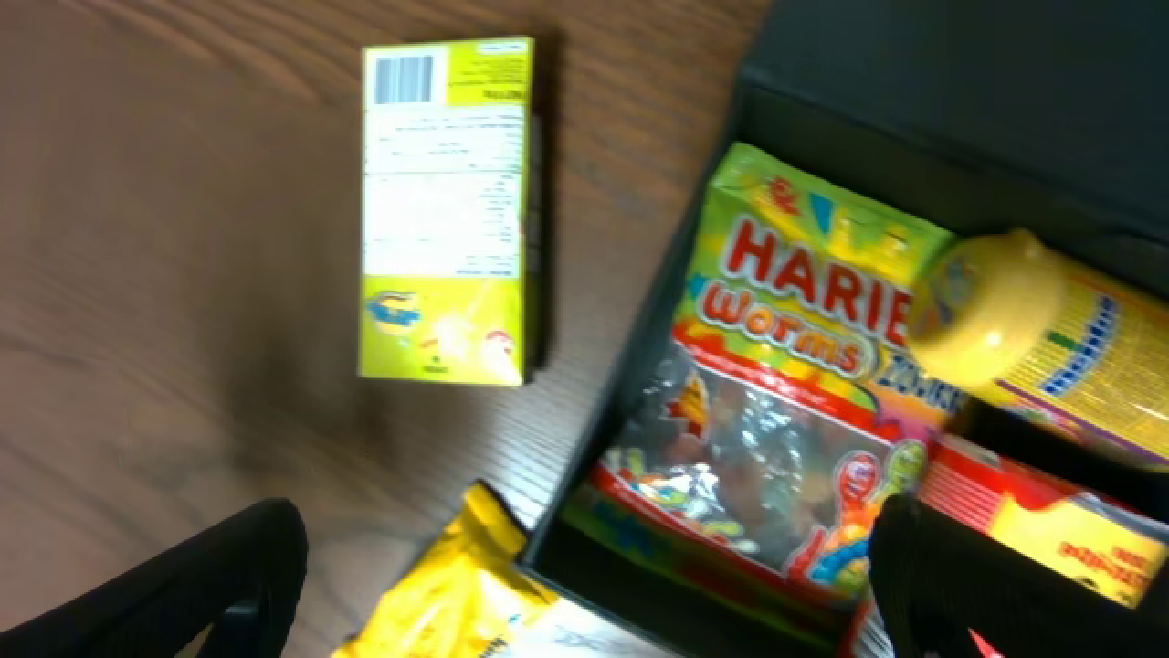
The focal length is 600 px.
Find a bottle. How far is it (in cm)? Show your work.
Pixel: (1036, 335)
Opposite edges: (1023, 415), (1092, 269)
Apparent span = sqrt((1092 - 1023)^2 + (415 - 269)^2) = 161 px
True span: about 5.1 cm
Depth = focal length * true span / apparent span = 600 * 5.1 / 161 = 19.0 cm
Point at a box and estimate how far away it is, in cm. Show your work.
Pixel: (448, 90)
Opposite edges: (443, 381), (449, 43)
Apparent span = sqrt((449 - 443)^2 + (381 - 43)^2) = 338 px
True span: about 14.3 cm
Depth = focal length * true span / apparent span = 600 * 14.3 / 338 = 25.4 cm
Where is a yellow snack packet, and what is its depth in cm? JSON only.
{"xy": [452, 613], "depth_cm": 26.4}
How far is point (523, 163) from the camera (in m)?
0.243
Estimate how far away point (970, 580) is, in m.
0.071
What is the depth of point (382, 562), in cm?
30.0
